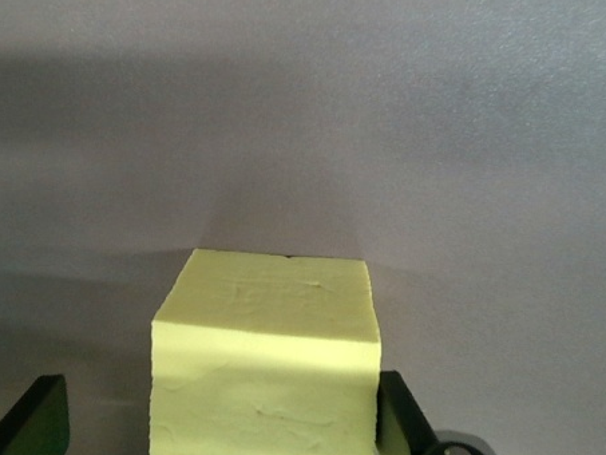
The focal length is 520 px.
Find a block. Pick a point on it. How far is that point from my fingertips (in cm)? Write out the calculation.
Where the fingertips would meet: pixel (220, 382), depth ≈ 16.4 cm
Block: pixel (265, 355), depth ≈ 13.4 cm
Forward = object depth - fingertip depth = 13.4 - 16.4 = -3.0 cm
Right of the fingertips ≈ 1.4 cm
Down from the fingertips ≈ -1.8 cm
Distance = √(forward² + right² + down²) = √((-3.0)² + 1.4² + (-1.8)²) = 3.8 cm
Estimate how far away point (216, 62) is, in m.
0.175
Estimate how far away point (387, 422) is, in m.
0.130
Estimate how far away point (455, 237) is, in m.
0.181
